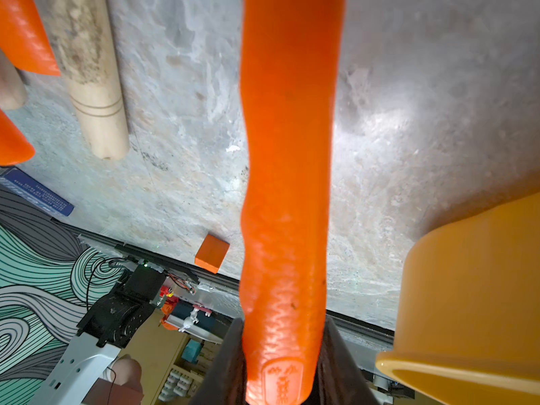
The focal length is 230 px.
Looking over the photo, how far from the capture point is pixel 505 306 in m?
0.068

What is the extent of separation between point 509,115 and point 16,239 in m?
0.816

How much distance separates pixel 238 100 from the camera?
0.112 metres

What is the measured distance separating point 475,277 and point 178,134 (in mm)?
166

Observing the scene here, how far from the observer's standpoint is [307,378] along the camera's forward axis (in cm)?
7.5

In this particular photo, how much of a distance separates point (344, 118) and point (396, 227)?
8.1 cm

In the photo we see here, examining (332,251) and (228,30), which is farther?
(332,251)

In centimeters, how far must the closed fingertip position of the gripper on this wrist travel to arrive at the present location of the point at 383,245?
10.4

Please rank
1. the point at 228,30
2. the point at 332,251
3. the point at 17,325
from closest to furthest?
the point at 228,30 < the point at 332,251 < the point at 17,325

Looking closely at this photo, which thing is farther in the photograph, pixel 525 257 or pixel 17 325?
pixel 17 325

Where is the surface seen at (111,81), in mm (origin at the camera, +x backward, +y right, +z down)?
(-115, -78, -56)

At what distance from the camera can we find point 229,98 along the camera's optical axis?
11.3cm

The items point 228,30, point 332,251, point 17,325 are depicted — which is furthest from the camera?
point 17,325

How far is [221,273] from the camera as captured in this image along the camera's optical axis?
403mm

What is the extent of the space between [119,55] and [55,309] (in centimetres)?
80.6

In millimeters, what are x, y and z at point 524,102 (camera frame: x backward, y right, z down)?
(-70, 84, -31)

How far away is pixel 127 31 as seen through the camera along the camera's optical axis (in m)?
0.106

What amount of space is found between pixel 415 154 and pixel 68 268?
0.853 meters

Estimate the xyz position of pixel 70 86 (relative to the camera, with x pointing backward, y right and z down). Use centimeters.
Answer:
(-11.3, -9.6, -5.2)

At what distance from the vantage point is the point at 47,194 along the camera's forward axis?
372 millimetres

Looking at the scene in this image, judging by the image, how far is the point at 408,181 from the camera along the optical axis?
0.111 m

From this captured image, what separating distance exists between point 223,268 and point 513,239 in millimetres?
343

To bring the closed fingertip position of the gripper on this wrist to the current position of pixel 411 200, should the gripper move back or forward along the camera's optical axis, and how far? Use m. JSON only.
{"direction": "forward", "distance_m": 0.025}

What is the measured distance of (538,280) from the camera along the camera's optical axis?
0.064 m

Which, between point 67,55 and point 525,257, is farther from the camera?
point 67,55

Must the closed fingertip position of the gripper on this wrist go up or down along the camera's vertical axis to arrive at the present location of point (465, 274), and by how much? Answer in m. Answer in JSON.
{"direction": "up", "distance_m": 0.023}

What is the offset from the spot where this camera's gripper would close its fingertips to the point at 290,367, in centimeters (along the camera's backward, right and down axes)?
(2.5, 0.1, -0.2)
